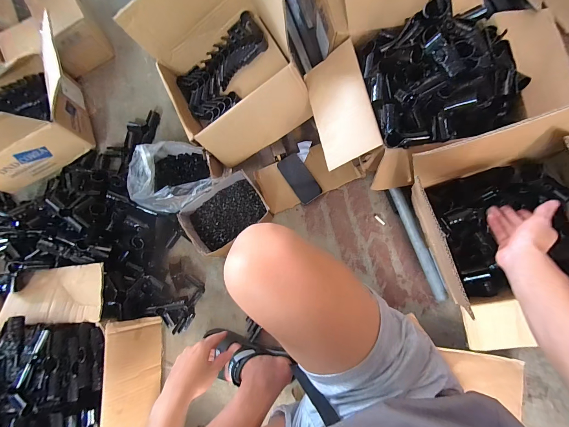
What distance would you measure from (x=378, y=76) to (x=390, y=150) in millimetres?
156

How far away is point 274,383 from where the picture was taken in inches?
23.70

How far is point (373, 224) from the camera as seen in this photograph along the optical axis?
0.74 m

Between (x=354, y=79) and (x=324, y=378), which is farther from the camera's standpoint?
(x=354, y=79)

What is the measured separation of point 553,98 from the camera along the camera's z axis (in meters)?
0.59

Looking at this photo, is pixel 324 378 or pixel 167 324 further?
pixel 167 324

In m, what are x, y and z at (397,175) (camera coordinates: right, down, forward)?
(0.258, -0.086, 0.608)

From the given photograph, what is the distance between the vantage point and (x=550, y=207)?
0.46 m

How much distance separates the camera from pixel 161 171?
0.76 meters

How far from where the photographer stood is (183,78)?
0.80 metres

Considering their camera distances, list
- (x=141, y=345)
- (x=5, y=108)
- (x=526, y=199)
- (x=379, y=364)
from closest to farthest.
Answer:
1. (x=379, y=364)
2. (x=526, y=199)
3. (x=141, y=345)
4. (x=5, y=108)

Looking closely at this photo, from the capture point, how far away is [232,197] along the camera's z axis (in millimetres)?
734

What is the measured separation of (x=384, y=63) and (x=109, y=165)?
2.771 feet

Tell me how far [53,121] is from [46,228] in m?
0.28

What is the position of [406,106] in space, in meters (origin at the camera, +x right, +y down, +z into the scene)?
(0.236, -0.207, 0.516)

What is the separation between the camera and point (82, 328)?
0.61 m

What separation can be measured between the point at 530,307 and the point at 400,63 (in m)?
0.46

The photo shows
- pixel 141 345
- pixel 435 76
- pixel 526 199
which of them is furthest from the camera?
pixel 141 345

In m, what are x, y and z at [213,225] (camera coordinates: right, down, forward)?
(-0.195, 0.034, 0.733)

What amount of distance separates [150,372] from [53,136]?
68.2 centimetres

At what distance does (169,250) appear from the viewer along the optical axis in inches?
29.70

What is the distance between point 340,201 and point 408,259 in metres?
0.24

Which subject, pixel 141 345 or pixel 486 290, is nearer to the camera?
pixel 486 290
